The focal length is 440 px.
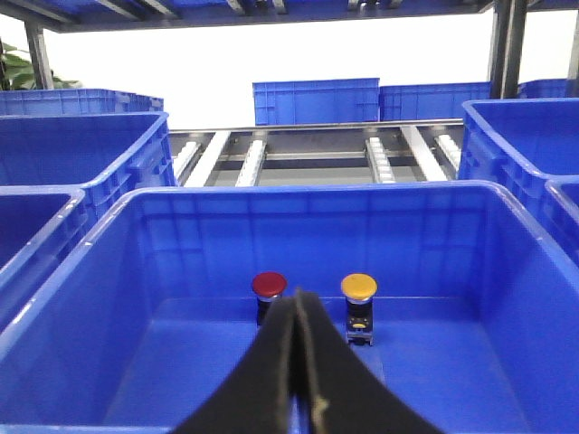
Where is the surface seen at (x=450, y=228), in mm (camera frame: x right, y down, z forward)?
(180, 24, 509)

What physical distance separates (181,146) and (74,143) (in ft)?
1.131

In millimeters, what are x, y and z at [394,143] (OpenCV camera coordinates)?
(256, -162, 1115)

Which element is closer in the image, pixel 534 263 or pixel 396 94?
pixel 534 263

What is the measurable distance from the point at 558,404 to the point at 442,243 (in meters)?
0.205

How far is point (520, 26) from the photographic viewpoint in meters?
1.619

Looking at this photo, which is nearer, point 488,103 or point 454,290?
point 454,290

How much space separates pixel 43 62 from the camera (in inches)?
78.21

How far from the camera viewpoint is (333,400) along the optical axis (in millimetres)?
69

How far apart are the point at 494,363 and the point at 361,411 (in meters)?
0.461

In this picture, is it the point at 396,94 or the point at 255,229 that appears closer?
the point at 255,229

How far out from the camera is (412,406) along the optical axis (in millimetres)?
425

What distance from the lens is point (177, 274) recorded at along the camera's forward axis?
22.10 inches

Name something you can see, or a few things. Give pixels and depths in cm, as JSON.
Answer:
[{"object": "blue crate", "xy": [470, 270], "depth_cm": 53.0}, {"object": "red button", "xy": [270, 287], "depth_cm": 48.1}]

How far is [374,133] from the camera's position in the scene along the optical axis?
1.112m

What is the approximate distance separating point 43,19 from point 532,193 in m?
1.951

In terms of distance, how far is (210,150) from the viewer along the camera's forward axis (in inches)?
40.78

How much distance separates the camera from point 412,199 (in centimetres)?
49.4
